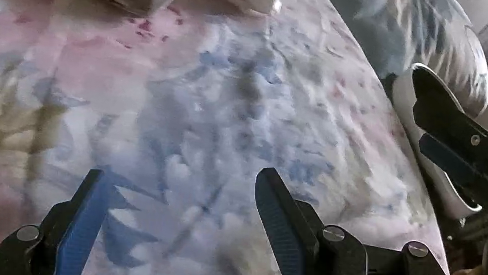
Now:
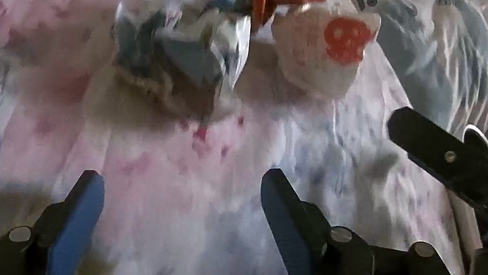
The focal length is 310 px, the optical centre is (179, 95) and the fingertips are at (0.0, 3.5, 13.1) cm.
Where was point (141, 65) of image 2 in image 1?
out of view
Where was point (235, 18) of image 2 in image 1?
out of view
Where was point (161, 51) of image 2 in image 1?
out of view
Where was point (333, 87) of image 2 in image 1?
out of view
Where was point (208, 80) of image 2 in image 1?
out of view
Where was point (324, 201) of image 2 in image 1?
[256, 84]
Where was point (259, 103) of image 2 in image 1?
[197, 11]
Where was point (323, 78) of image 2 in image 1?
out of view
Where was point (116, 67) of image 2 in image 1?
out of view
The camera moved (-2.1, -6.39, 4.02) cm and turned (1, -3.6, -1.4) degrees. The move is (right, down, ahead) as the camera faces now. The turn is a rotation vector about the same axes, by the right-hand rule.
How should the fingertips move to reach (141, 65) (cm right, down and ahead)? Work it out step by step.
Match in image 1: out of view, so can't triangulate
Depth by eye: about 15.3 cm
Right of the camera = (x - centre x) * depth / focal length = (141 - 179) * 15.3 / 310 = -1.9 cm
Down from the camera = (y - centre y) * depth / focal length = (65 - 95) * 15.3 / 310 = -1.5 cm
Offset = (right, down, depth) - fingertips = (-1.9, -1.5, 15.3) - (0.0, 3.5, 13.1) = (-1.9, -5.0, 2.2) cm
Would closing now pinch that exact spot? no
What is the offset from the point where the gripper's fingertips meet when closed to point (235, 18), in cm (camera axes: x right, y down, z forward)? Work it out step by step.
Match in image 1: out of view, so can't triangulate
Depth by eye: about 15.4 cm
Right of the camera: about 2.8 cm
Down from the camera: about -4.0 cm
Offset = (right, down, depth) - fingertips = (2.8, -4.0, 15.4) - (0.0, 3.5, 13.1) = (2.8, -7.5, 2.3) cm
Would closing now pinch that exact spot? no
